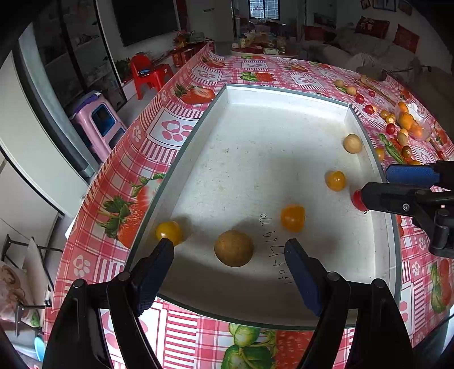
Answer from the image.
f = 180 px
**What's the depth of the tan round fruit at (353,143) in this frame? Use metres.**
0.175

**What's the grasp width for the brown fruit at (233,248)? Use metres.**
0.028

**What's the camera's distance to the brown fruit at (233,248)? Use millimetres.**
113

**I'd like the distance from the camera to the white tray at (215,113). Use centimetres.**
22.7

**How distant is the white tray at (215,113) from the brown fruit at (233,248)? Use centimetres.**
19.0

